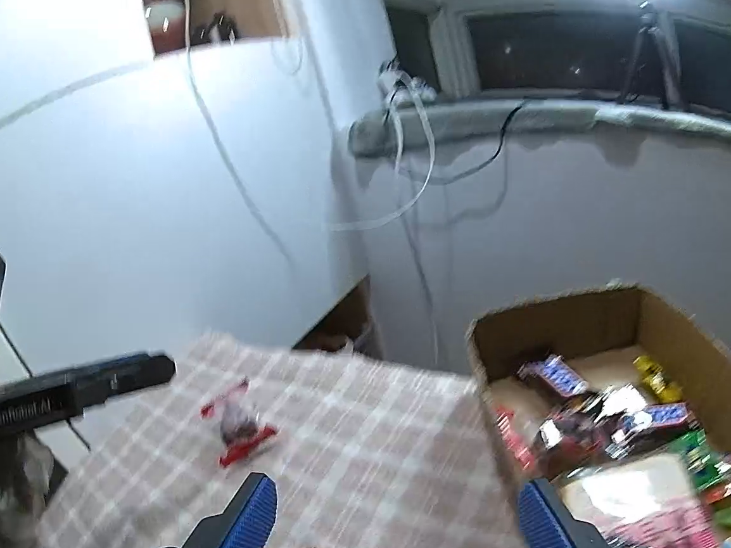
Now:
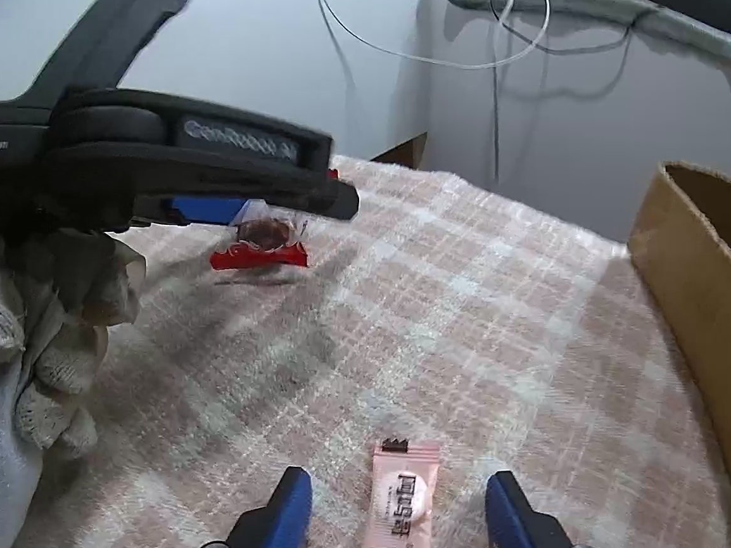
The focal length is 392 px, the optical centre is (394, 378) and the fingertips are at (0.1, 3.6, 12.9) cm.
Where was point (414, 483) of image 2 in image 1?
out of view
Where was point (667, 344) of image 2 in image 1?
[492, 456]
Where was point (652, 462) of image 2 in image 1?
[468, 542]
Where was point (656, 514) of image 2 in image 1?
out of view
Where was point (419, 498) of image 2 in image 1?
out of view
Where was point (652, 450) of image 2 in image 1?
[469, 534]
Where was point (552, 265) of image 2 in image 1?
[412, 418]
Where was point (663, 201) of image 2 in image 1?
[474, 352]
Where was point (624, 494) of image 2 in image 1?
out of view
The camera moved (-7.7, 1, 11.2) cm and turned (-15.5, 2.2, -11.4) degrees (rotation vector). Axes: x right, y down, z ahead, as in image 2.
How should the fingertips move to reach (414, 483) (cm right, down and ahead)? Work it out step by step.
Same point in image 1: out of view, so can't triangulate
Depth ≈ 12.1 cm
Right of the camera = (x − centre x) × depth / focal length = (414 − 394) × 12.1 / 392 = 0.6 cm
Down from the camera = (y − centre y) × depth / focal length = (483 − 378) × 12.1 / 392 = 3.2 cm
Offset = (right, down, depth) − fingertips = (0.6, 3.2, 12.1) − (0.1, 3.6, 12.9) = (0.5, -0.4, -0.8) cm
Between the fingers? yes
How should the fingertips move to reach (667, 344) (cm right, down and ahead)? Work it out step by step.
Same point in image 1: (492, 456)
Lens distortion: too large to triangulate
Depth ≈ 15.3 cm
Right of the camera ≈ 13.0 cm
Down from the camera ≈ -1.6 cm
Offset = (right, down, depth) − fingertips = (13.0, -1.6, 15.3) − (0.1, 3.6, 12.9) = (12.9, -5.2, 2.4) cm
Between the fingers? no
